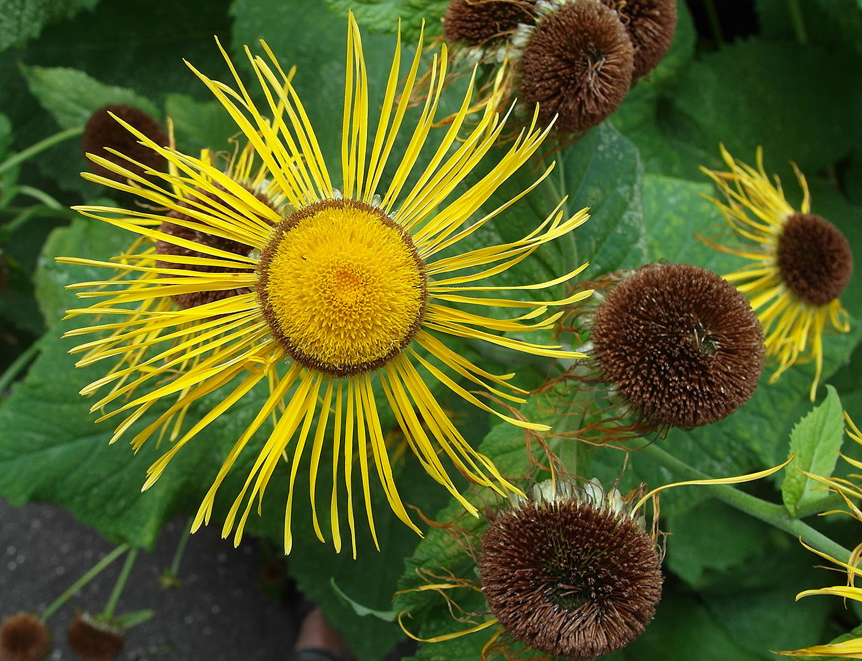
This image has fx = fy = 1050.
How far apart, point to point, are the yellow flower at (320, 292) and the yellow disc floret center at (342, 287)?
0.5 centimetres
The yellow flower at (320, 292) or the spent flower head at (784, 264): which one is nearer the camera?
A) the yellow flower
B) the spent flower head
A) the yellow flower
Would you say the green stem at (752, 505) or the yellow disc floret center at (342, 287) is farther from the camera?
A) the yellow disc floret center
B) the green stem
B) the green stem
